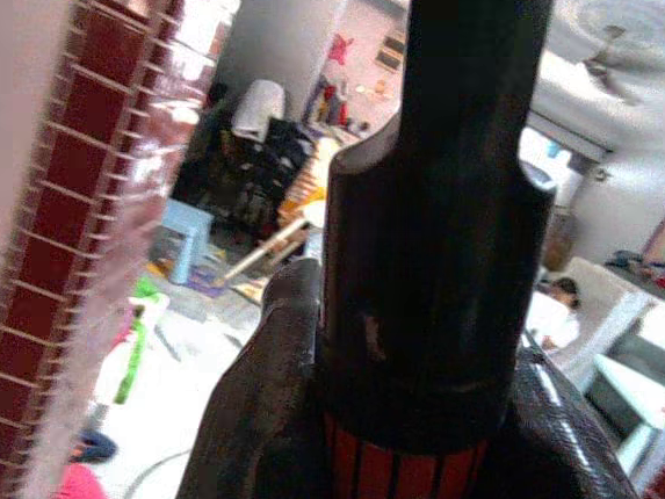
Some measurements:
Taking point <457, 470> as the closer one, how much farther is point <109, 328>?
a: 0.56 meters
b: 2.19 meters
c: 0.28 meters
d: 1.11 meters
a: 0.56 meters
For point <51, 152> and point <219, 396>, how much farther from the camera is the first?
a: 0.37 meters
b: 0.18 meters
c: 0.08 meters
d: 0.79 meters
a: 0.37 meters
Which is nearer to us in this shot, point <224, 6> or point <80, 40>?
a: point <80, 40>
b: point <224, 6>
a: point <80, 40>
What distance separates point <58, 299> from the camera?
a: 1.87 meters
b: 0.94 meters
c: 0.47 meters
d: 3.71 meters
c: 0.47 meters
